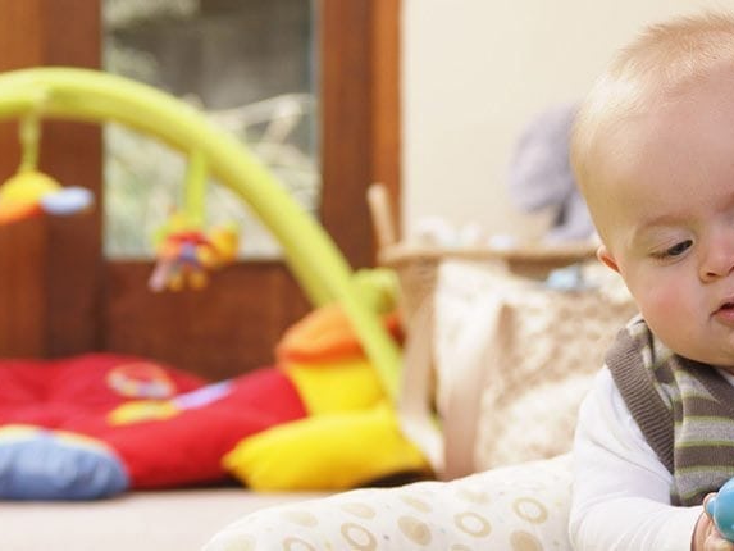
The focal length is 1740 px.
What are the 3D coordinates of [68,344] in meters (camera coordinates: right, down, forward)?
(-0.55, 0.13, 3.31)

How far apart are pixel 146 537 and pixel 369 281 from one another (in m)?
0.91

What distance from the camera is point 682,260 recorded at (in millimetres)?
970

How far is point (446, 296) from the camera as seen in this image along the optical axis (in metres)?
2.57

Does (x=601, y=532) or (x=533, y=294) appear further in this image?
(x=533, y=294)

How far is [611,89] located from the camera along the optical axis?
101 centimetres

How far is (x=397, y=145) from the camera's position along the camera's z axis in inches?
124

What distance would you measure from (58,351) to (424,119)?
2.69 ft

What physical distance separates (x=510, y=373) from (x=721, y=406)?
1300mm

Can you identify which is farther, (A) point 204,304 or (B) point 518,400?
(A) point 204,304

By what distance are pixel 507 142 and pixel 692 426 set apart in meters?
2.08

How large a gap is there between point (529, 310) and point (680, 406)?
4.17 ft

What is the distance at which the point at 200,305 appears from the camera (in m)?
3.31

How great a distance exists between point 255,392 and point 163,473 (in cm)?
28

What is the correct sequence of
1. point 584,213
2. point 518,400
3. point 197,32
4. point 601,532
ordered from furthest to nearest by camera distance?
point 197,32, point 584,213, point 518,400, point 601,532

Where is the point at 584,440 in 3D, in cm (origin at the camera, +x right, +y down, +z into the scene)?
(13, 10, 107)

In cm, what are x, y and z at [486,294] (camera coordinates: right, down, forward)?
(17, 3, 250)

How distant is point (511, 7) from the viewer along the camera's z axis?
305cm

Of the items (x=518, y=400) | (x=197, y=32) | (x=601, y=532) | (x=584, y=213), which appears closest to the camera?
(x=601, y=532)

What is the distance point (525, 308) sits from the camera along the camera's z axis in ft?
7.55

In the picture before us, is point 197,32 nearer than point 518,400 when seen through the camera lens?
No

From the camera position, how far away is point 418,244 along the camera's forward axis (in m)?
2.71

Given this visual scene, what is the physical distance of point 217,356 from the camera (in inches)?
131
